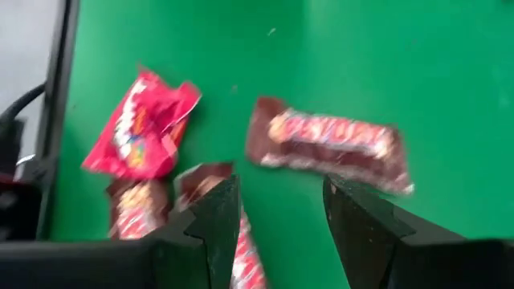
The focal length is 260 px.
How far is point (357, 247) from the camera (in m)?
0.078
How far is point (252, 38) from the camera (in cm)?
19.4
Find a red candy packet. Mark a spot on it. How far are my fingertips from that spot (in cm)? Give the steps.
Where the fingertips would meet: at (280, 187), depth: about 10.9 cm
Red candy packet: at (132, 153), depth: about 15.6 cm
Ahead = object depth - fingertip depth = 15.6 - 10.9 = 4.7 cm
Right of the fingertips: about -8.3 cm
Down from the fingertips: about -1.2 cm
Straight-line distance = sqrt(ahead^2 + right^2 + down^2) = sqrt(4.7^2 + (-8.3)^2 + (-1.2)^2) = 9.6 cm
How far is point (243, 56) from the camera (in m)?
0.190
